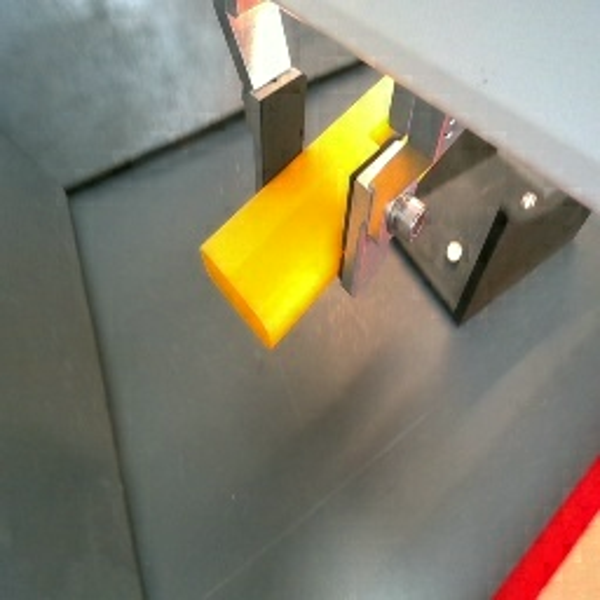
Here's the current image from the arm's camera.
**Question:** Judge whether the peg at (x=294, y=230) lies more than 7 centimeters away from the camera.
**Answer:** Yes

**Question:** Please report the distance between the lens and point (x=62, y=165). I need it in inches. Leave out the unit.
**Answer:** 11.4

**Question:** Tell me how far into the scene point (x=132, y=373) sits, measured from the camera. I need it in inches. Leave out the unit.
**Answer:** 8.9

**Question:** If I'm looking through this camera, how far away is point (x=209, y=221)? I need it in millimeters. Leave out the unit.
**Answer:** 282

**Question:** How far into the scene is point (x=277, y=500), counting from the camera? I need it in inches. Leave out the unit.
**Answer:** 7.5

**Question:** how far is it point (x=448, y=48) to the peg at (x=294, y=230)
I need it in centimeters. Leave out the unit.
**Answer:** 8.7

